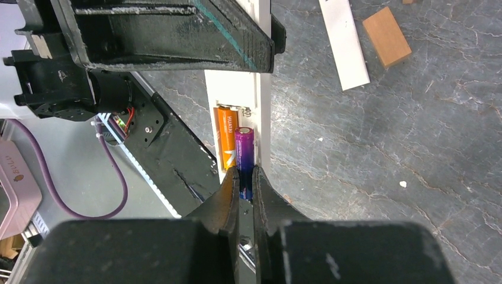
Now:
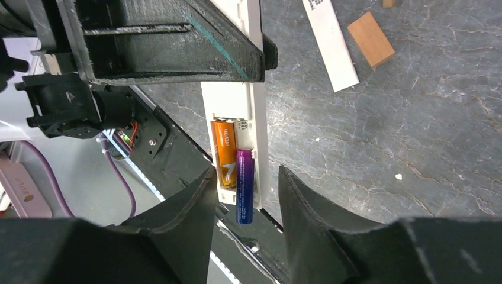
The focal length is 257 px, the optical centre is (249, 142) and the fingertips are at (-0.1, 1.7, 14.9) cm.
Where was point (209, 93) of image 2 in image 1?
[214, 80]
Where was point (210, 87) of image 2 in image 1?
[215, 74]
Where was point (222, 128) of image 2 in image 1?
[226, 115]
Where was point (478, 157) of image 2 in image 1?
[490, 169]
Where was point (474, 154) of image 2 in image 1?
[485, 166]
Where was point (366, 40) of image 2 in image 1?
[382, 37]
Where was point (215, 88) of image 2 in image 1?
[220, 74]
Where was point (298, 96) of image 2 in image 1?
[304, 92]
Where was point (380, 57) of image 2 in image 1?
[395, 57]
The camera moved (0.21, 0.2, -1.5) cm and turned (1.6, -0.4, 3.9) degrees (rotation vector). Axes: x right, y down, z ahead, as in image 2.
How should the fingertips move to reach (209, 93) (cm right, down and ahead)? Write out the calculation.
Match in image 1: (214, 80)
Lens distortion: small
With the camera's turn undone = (214, 80) rotated by (-1.6, 0.4, -3.9) degrees = (212, 90)
Disparity in x = 212 − 209 = 3 px, too small to triangulate
Estimated depth ≈ 13.3 cm
Right of the camera = (x − centre x) × depth / focal length = (209 − 249) × 13.3 / 257 = -2.1 cm
Down from the camera = (y − centre y) × depth / focal length = (93 − 142) × 13.3 / 257 = -2.5 cm
Offset = (right, down, depth) − fingertips = (-2.1, -2.5, 13.3) − (-0.1, 1.7, 14.9) = (-2.0, -4.2, -1.6) cm
Between the fingers? no
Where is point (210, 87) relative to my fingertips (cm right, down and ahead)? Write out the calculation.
Match in image 1: (215, 74)
Lens distortion: small
With the camera's turn undone = (215, 74) rotated by (-1.6, 0.4, -3.9) degrees = (213, 84)
Disparity in x = 213 − 210 = 3 px, too small to triangulate
Estimated depth ≈ 13.1 cm
Right of the camera = (x − centre x) × depth / focal length = (210 − 249) × 13.1 / 257 = -2.0 cm
Down from the camera = (y − centre y) × depth / focal length = (87 − 142) × 13.1 / 257 = -2.8 cm
Offset = (right, down, depth) − fingertips = (-2.0, -2.8, 13.1) − (-0.1, 1.7, 14.9) = (-1.9, -4.5, -1.8) cm
Between the fingers? no
